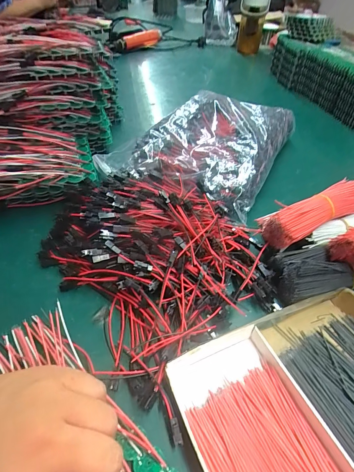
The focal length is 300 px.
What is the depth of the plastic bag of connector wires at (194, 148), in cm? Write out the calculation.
Edges: (94, 155), (250, 210)
Actual size ≈ 28.2 cm
Size in the image = √((250 - 94)² + (210 - 155)²) = 165 px
Depth = focal length · actual size / size in the image = 300 · 28.2 / 165 = 51.3 cm
